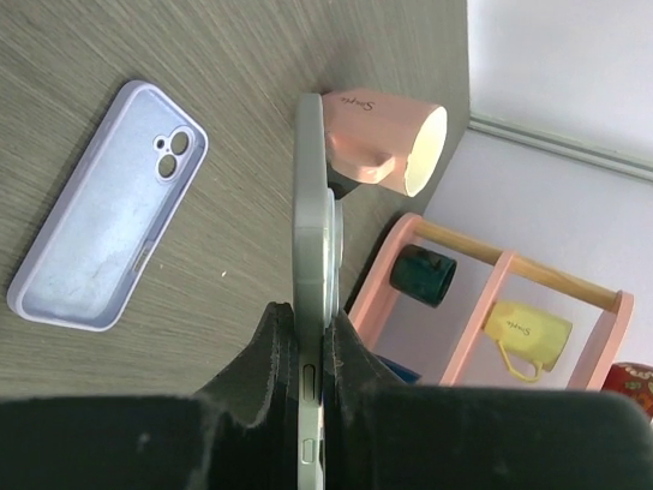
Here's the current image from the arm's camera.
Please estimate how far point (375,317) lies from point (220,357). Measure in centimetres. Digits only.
38.5
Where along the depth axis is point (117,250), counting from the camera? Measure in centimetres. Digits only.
30.1
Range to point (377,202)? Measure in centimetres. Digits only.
68.7
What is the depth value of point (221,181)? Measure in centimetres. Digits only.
37.1
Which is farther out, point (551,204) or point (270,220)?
point (551,204)
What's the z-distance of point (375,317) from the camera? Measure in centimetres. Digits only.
80.5
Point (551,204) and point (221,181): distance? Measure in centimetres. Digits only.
76.2
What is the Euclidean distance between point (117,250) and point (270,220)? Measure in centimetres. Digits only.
17.8
